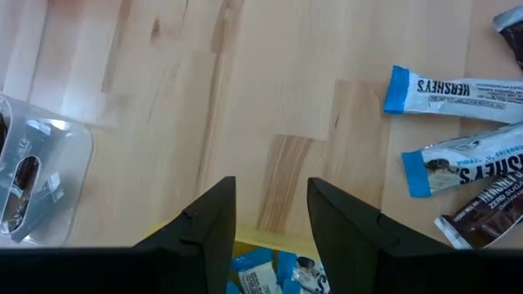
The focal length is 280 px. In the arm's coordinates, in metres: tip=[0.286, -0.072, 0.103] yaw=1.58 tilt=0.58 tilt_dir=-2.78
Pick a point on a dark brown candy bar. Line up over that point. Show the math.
Dark brown candy bar: pixel (491, 214)
Where the gripper would land: (293, 191)
Gap right in the picture ≈ 0.122 m
Gap up in the picture ≈ -0.015 m
Picture right, in the arm's axes = (cos(yaw), sin(yaw)) = (cos(1.58), sin(1.58)) = (-0.009, 1.000)
Picture up, in the arm's axes = (-sin(yaw), cos(yaw)) = (-1.000, -0.009)
Move = gap right * picture right + gap up * picture up = 0.122 * (-0.009, 1.000) + (-0.015) * (-1.000, -0.009) = (0.014, 0.122) m
Goal = tip + move = (0.286, -0.072) + (0.014, 0.122) = (0.300, 0.050) m
Distance to move = sqrt(0.014^2 + 0.122^2) = 0.123 m
Lined up before the move (within 0.02 m)? 0.123 >= 0.02, so no
